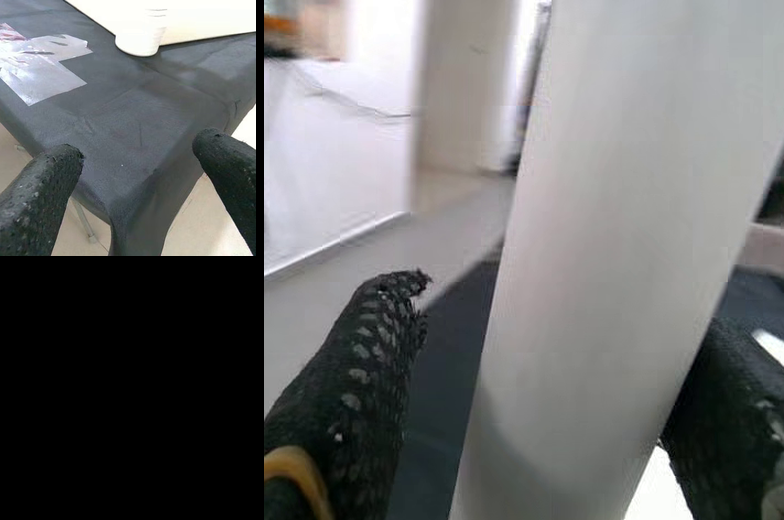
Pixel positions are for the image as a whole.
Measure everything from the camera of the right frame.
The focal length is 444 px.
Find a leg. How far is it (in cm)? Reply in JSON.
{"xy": [613, 253], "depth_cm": 5.9}
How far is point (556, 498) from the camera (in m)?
0.074
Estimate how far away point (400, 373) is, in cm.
7.7
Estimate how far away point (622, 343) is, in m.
0.063
